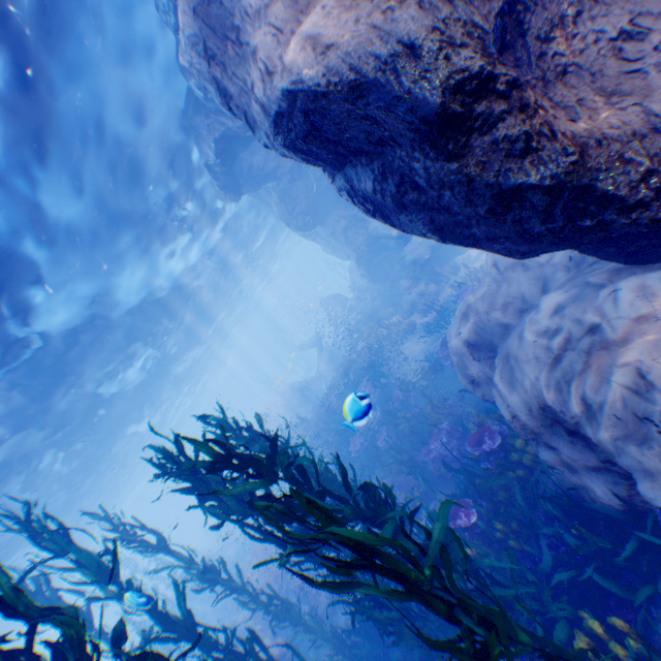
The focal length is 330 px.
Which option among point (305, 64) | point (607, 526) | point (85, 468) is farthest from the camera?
point (85, 468)

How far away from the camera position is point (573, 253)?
551 centimetres

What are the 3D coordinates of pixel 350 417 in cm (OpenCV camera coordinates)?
(23, 101, 381)

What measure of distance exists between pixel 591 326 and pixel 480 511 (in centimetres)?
440

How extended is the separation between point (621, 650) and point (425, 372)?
10504 millimetres

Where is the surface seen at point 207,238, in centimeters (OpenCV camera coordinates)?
(-689, -516, 1844)

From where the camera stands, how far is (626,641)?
3.39 metres

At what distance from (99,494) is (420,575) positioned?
36.2 m

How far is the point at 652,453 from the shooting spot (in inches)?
114

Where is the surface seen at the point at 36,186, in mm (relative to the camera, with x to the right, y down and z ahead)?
(-6769, -3319, 7613)

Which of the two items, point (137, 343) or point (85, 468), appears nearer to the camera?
point (137, 343)

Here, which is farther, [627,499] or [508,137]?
[627,499]

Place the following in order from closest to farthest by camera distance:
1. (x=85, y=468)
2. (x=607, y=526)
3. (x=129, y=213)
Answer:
(x=607, y=526) < (x=129, y=213) < (x=85, y=468)

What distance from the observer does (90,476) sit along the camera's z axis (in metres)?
23.9

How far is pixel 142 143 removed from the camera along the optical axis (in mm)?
9844

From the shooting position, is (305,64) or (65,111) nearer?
(305,64)

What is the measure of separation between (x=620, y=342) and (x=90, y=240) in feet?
41.7

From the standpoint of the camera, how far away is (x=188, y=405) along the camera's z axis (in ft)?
153

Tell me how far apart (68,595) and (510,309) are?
66.9 meters

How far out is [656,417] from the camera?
2.83 metres

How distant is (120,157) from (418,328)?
14.4 m

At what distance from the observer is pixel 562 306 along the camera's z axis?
4.22 m

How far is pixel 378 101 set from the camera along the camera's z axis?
268 centimetres
